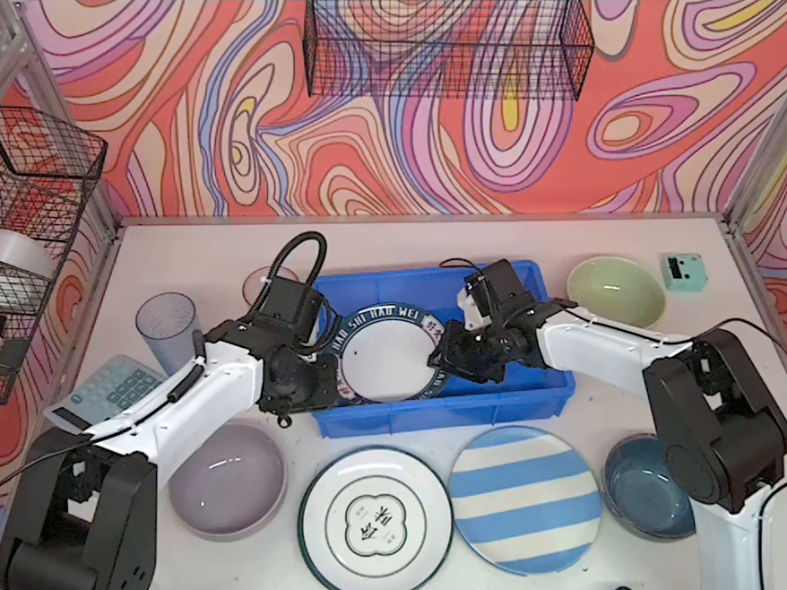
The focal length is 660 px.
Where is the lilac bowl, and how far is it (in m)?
(234, 487), 0.869 m
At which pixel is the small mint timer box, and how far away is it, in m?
(686, 272), 1.135 m
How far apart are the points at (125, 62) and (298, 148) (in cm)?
30.6
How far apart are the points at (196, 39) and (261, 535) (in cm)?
73.1
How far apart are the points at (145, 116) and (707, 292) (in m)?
1.006
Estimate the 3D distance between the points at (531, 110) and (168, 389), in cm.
80.9
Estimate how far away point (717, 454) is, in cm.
54.4
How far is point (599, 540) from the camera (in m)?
0.852
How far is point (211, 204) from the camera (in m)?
1.252
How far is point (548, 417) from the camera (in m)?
0.969
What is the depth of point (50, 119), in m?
0.842
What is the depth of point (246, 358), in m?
0.616
